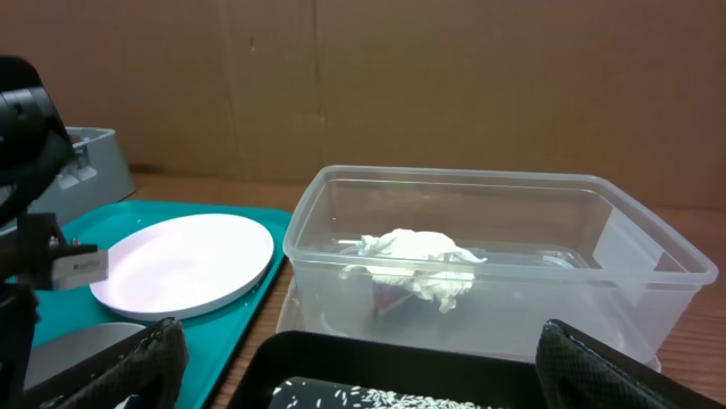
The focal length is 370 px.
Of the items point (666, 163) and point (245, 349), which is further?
point (666, 163)

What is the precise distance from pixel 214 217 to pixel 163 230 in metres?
0.06

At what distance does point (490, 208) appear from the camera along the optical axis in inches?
16.74

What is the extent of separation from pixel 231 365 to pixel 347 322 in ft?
0.35

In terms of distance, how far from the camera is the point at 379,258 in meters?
0.26

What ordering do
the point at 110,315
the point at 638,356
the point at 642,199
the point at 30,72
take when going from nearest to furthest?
the point at 30,72, the point at 638,356, the point at 110,315, the point at 642,199

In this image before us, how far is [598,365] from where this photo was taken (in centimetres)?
7.2

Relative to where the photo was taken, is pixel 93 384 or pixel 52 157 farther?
pixel 52 157

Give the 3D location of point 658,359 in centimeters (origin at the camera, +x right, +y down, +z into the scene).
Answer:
(25.1, 13.1, 30.6)

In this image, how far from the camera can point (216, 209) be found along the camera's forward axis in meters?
0.52

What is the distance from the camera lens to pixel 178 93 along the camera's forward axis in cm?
61.3

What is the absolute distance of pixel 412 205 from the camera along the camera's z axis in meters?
0.43

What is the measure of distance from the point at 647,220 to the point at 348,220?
0.29 metres

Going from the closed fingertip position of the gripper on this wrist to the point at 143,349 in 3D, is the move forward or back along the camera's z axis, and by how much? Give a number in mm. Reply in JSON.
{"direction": "back", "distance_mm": 17}

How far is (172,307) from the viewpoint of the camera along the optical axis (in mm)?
338

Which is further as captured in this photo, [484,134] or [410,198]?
[484,134]

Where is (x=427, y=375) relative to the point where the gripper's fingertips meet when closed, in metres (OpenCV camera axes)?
(0.050, 0.092, 0.174)

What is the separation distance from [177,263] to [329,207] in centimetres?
18.5

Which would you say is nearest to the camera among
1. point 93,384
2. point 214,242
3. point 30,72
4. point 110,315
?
point 93,384

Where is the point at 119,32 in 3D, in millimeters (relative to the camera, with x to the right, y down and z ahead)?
(-384, -272, 583)

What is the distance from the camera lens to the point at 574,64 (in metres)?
0.51

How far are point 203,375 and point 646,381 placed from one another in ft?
1.02

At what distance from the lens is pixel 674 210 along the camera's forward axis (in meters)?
0.56

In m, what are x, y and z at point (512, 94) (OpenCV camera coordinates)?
(0.222, -0.157, 0.535)

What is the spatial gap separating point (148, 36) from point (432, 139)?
0.48 meters

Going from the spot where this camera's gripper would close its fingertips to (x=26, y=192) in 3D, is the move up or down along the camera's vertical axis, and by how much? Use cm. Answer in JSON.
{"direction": "up", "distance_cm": 4.1}

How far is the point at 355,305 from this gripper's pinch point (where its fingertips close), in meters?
0.20
